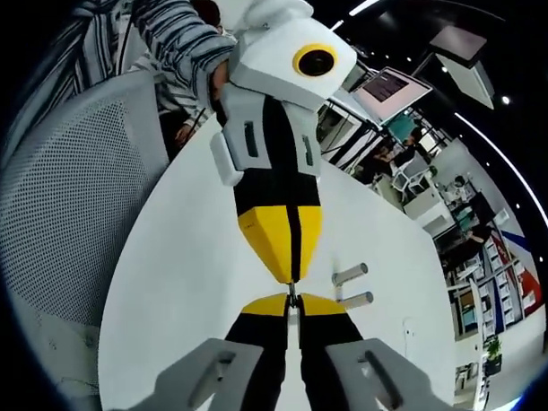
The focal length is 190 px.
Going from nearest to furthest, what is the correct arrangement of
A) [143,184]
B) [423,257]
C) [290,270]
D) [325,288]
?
[290,270]
[143,184]
[325,288]
[423,257]

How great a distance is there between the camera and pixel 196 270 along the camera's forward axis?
208 millimetres

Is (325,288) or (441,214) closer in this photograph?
(325,288)

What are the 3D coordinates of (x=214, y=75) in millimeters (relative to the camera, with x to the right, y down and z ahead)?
(-51, -108, 126)

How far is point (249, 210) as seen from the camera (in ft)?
0.331

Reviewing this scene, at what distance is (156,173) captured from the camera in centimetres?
25.0

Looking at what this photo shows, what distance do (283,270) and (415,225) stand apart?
892 mm

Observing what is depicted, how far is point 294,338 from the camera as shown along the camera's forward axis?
0.681 ft

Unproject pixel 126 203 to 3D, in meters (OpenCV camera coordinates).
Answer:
(-0.202, -0.005, 0.202)

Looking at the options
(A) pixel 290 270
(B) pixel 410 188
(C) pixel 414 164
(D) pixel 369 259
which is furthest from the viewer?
(B) pixel 410 188

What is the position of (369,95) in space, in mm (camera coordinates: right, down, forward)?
(363, -434, 581)

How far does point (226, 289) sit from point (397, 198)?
378.5cm

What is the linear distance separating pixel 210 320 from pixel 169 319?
0.049m

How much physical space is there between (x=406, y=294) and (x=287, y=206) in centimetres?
50.5

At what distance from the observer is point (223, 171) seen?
4.14 inches

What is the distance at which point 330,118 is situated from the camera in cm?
224.7

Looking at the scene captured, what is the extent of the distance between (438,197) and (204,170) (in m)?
3.578

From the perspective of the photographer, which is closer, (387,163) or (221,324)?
(221,324)

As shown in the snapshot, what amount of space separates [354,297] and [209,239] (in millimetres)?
231

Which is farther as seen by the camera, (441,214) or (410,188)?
(410,188)

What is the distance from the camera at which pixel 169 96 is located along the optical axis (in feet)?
2.119

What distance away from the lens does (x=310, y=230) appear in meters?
0.114

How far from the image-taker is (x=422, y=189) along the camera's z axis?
9.093ft
